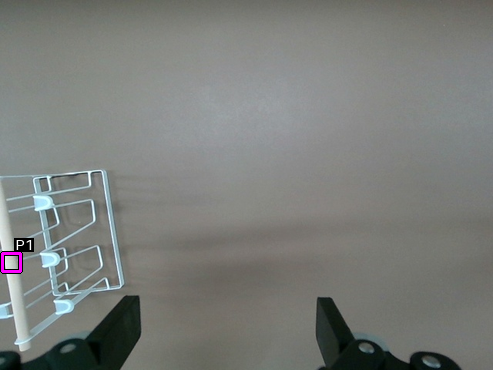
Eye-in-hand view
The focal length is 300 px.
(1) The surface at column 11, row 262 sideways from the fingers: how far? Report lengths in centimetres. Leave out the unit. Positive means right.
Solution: -30.3
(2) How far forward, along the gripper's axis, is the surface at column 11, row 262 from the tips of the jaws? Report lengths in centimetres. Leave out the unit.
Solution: 22.3
